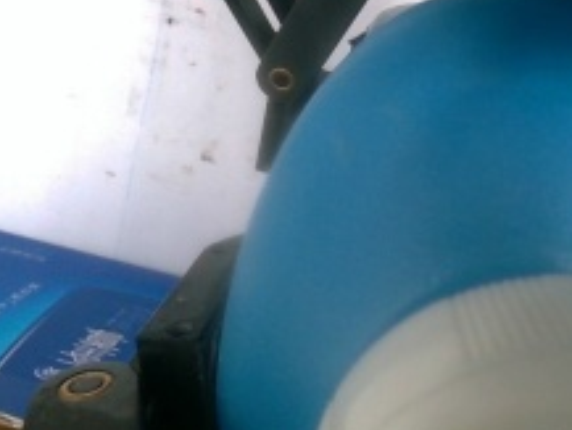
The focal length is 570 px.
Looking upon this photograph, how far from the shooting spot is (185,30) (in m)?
0.33

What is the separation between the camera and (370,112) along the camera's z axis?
0.08m

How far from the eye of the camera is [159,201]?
35.4 centimetres

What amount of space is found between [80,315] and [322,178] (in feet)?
0.78

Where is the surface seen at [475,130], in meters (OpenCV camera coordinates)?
(0.025, -0.011, 0.072)

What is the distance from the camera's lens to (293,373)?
78 mm

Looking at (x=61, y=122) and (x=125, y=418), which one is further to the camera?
(x=61, y=122)

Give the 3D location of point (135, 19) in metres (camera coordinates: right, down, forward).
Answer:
(-0.080, -0.107, 0.331)

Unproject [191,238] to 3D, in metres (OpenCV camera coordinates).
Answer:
(-0.055, 0.015, 0.356)

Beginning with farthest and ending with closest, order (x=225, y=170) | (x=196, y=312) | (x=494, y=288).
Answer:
(x=225, y=170)
(x=196, y=312)
(x=494, y=288)

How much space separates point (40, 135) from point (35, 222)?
0.05 meters

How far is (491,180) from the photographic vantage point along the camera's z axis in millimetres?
70

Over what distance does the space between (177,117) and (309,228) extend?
274mm

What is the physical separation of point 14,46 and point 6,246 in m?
0.11

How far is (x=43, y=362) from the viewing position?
24.3cm

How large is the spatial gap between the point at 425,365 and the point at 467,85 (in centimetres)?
3.8

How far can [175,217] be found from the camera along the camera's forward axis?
0.35 meters

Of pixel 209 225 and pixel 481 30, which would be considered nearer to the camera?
pixel 481 30

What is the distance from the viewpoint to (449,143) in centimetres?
7.3

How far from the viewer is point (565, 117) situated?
7.1 centimetres

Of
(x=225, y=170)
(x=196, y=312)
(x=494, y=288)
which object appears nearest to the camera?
(x=494, y=288)

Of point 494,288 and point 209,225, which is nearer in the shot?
point 494,288

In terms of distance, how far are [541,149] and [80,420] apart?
0.227ft
